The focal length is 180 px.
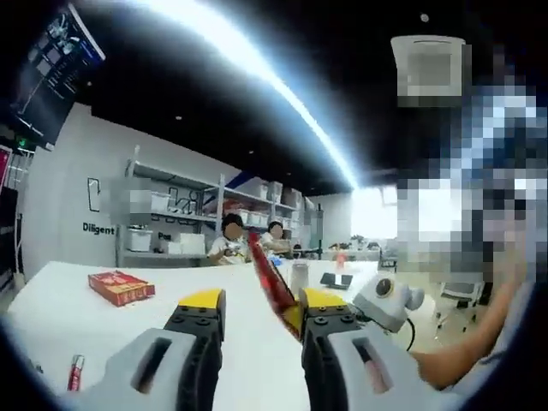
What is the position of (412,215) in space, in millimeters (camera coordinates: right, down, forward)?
(3906, 222, 3761)

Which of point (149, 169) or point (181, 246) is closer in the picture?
point (149, 169)

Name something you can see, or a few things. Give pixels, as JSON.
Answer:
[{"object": "red box", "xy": [120, 286]}, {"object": "desk", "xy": [51, 295]}]

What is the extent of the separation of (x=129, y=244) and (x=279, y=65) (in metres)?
2.697

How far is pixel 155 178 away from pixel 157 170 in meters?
0.399

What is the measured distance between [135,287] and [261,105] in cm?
244.9

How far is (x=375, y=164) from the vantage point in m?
3.556

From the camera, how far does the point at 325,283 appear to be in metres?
0.845

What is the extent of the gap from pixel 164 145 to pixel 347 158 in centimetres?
356.0

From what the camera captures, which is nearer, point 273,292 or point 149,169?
point 273,292

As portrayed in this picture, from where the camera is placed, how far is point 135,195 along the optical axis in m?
1.797

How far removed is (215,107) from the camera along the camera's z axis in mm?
2176

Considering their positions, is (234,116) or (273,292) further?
(234,116)

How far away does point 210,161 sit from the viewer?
3.502 meters

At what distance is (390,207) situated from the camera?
4231mm

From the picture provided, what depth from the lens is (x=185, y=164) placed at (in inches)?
118.46

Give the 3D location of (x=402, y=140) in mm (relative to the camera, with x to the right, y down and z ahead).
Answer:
(2463, -1219, 2493)

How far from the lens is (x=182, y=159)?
116.34 inches
